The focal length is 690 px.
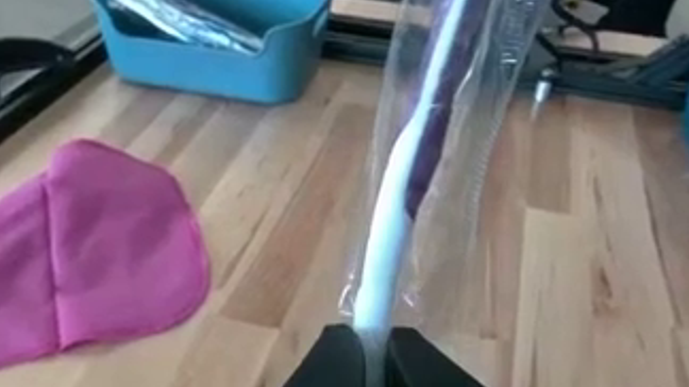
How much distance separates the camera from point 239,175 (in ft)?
1.726

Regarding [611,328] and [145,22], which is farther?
[145,22]

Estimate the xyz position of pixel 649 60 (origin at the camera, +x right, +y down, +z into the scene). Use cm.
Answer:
(27.9, -12.1, 65.9)

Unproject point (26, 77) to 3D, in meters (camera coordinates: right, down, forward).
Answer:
(-0.278, -0.101, 0.595)

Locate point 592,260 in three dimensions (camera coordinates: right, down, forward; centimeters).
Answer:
(16.4, 4.5, 46.4)

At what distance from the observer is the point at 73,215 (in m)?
0.438

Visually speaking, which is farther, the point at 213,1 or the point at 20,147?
the point at 213,1

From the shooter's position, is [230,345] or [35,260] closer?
[230,345]

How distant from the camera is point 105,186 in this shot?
0.467 m

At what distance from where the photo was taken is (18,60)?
1.974 ft

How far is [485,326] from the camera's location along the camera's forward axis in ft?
1.334

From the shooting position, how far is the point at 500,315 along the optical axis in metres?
0.414

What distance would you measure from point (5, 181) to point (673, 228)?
485 mm

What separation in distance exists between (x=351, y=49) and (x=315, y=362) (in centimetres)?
64.2

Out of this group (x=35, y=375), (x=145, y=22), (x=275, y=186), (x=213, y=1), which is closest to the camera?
(x=35, y=375)

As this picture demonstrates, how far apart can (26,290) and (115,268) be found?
5.3 cm

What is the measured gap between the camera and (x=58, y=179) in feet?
1.499

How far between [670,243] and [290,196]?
0.268m

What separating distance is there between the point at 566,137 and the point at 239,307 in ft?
1.121

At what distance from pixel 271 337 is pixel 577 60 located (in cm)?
45.3

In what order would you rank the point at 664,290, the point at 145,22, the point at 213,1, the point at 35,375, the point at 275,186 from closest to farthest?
the point at 35,375
the point at 664,290
the point at 275,186
the point at 145,22
the point at 213,1

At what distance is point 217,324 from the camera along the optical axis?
1.284ft

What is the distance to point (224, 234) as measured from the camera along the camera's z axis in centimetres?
46.1
